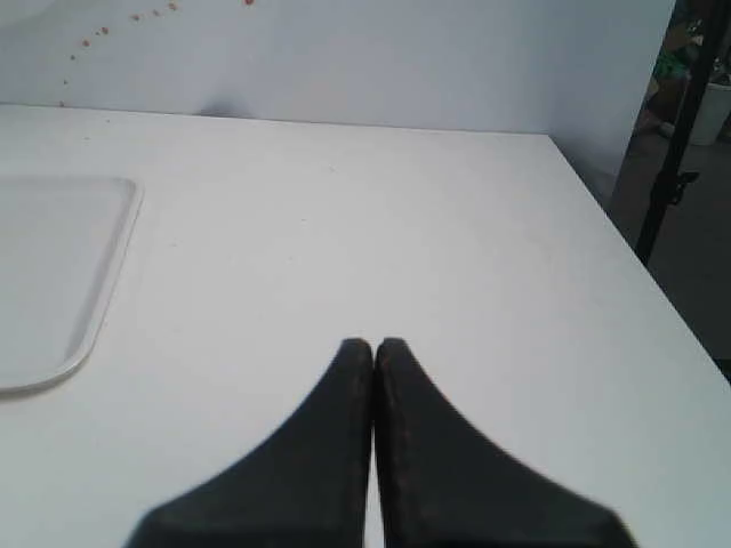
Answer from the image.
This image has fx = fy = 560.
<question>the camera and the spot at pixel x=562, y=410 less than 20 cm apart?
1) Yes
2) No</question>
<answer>2</answer>
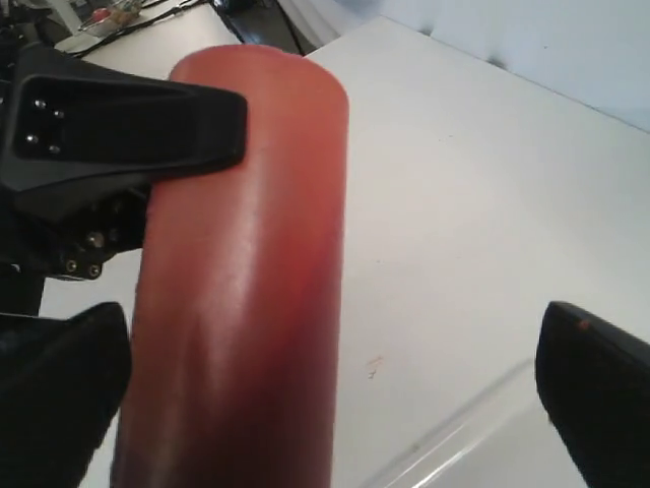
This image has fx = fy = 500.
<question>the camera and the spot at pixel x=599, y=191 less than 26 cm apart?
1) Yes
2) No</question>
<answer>2</answer>
